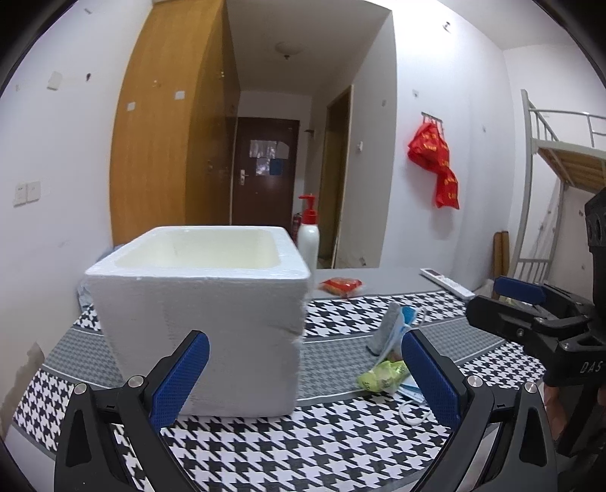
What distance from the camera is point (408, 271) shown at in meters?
0.662

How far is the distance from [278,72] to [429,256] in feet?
9.913

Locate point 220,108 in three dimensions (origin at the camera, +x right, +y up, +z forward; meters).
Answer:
(-0.854, 1.573, 1.876)

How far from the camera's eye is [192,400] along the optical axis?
175mm

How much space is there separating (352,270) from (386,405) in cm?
43.4

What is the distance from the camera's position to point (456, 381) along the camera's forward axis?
0.063 meters

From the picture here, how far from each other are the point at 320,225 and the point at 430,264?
163.1 centimetres

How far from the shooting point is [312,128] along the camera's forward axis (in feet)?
10.795

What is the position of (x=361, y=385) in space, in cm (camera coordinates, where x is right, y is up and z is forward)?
(6.5, -14.1, 23.7)

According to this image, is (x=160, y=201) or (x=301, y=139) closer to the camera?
(x=160, y=201)

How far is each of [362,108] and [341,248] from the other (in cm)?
133.6

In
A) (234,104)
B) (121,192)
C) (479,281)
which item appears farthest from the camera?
(234,104)

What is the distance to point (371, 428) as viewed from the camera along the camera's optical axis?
19.3cm

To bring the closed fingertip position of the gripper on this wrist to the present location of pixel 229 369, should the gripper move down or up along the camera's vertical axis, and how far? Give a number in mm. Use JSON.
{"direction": "down", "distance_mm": 51}

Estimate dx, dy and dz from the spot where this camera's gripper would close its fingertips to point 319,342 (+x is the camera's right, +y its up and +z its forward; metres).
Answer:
(0.023, -0.084, 0.205)

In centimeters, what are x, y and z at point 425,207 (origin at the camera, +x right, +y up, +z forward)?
(85.5, 39.2, 145.6)

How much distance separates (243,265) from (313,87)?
3821 millimetres

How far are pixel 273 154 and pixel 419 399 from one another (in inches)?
154.56

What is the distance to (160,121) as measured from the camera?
3.388ft

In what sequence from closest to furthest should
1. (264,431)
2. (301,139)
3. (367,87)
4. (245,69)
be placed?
1. (264,431)
2. (367,87)
3. (245,69)
4. (301,139)

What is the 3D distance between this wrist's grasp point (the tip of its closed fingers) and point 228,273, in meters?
0.059

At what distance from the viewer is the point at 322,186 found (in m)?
2.801

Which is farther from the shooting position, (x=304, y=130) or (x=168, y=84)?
(x=304, y=130)

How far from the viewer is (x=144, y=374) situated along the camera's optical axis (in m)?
0.155

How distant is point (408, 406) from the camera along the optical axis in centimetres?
21.8

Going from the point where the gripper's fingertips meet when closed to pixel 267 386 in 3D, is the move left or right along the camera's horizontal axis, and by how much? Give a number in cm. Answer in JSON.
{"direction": "left", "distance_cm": 3.2}
